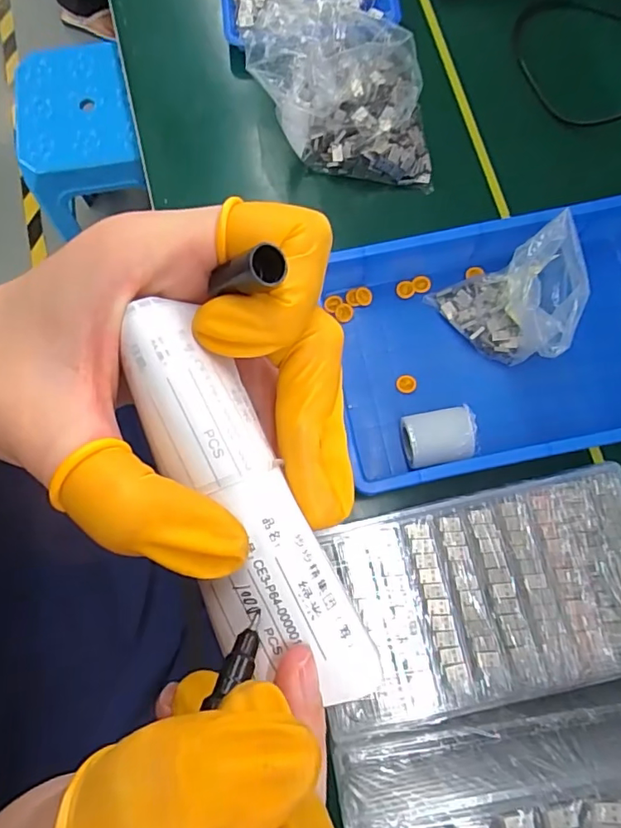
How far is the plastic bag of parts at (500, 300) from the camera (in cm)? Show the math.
Endpoints: (428, 302), (570, 211)
True span ≈ 16.3 cm
Span in pixels = sqrt((570 - 428)^2 + (302 - 211)^2) = 169 px
Focal length ≈ 530 px
Depth = focal length * true span / span in pixels = 530 * 16.3 / 169 = 51.1 cm
